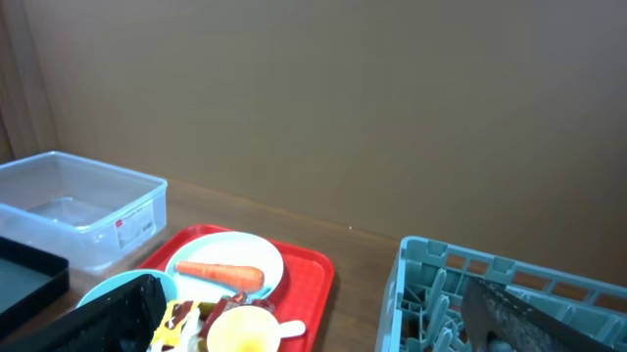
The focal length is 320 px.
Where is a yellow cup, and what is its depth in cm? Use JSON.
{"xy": [245, 331], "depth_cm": 36.2}
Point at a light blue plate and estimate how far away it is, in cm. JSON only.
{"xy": [227, 248], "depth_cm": 57.7}
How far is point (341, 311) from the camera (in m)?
0.481
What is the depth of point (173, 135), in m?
0.761
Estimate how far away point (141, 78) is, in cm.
73.0
